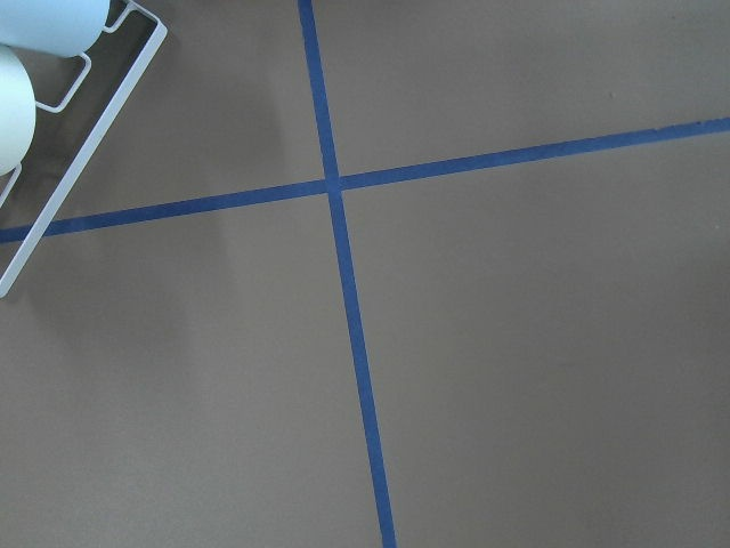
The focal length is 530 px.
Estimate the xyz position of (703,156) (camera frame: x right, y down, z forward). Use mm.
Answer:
(243, -86, 380)

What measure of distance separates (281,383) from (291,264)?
85 millimetres

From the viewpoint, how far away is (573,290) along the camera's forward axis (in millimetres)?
381

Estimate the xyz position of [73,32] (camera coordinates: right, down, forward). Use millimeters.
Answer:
(-156, -130, 281)

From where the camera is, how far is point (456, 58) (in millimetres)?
377

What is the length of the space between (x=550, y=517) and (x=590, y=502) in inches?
1.22

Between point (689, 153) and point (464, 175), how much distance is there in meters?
0.163

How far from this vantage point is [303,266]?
0.379m

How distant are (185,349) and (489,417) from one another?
0.224 m

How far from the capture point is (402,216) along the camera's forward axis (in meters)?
0.379

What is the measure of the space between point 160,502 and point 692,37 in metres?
0.508

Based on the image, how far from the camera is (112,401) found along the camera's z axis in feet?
1.243

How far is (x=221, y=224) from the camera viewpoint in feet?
1.239

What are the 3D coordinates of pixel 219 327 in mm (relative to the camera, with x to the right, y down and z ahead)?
(-104, 36, 379)

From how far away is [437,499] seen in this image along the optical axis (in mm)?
383

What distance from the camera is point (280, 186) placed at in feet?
1.239

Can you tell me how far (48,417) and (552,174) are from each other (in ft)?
1.314

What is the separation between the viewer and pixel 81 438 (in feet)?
1.244
